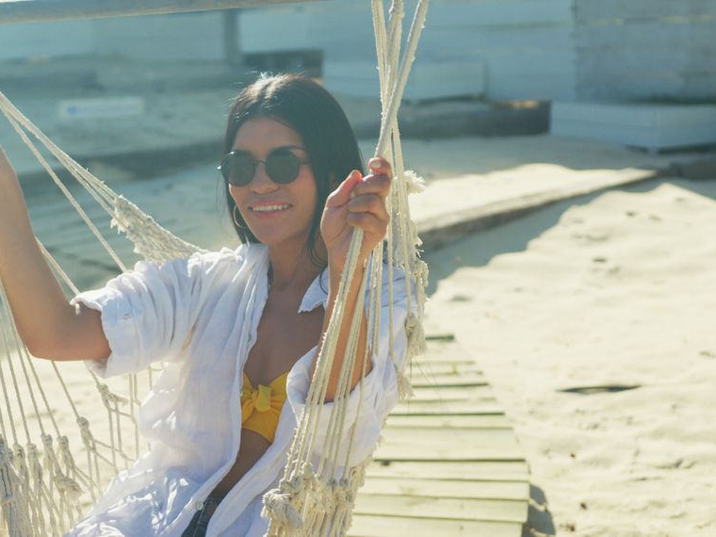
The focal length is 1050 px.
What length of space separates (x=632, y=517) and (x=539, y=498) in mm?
222

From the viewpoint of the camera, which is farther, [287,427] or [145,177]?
[145,177]

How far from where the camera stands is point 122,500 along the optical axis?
1.71m

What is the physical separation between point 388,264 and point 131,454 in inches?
58.1

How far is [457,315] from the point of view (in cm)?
374

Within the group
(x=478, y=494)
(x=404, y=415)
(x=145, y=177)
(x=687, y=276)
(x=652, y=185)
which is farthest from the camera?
(x=145, y=177)

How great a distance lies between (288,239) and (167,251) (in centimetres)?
30

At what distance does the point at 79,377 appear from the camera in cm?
340

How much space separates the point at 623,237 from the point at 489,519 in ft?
8.26

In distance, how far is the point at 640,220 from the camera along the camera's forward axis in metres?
4.60

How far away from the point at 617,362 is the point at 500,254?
1175 millimetres

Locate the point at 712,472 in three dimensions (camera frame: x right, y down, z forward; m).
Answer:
(0.85, 0.49, 2.48)

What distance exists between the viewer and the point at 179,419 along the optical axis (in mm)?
1764

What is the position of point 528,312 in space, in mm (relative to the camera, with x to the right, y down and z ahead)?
(616, 158, 3745)

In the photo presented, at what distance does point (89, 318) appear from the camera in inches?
67.1

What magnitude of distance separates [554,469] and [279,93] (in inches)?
51.7

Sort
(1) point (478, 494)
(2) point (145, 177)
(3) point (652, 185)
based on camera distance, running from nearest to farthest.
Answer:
1. (1) point (478, 494)
2. (3) point (652, 185)
3. (2) point (145, 177)

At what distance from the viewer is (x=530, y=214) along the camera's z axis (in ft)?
15.6

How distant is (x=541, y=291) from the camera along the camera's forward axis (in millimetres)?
3931

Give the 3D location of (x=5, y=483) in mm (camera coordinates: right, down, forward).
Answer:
(-582, 356, 1755)

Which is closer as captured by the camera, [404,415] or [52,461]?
[52,461]

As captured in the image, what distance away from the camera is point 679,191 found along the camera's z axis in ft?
16.7
